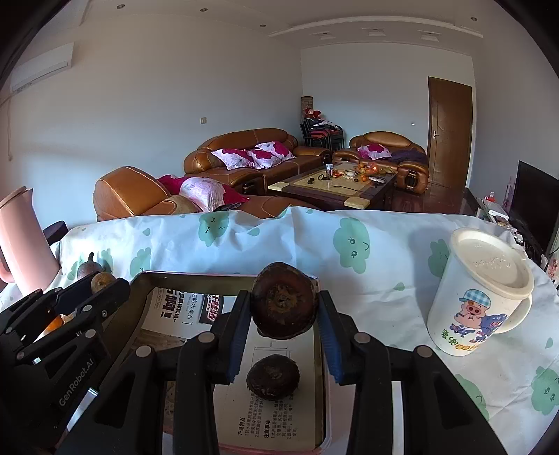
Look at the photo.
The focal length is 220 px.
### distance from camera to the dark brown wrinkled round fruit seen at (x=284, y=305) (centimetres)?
The depth is 10.9 cm.

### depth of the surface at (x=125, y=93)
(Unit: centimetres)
Its depth is about 143.7 cm.

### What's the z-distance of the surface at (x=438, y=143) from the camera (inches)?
I'd say 113.5 in.

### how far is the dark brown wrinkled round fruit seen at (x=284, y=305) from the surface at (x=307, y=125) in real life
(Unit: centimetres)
Just about 423.7 cm.

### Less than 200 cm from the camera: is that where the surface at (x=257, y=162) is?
no

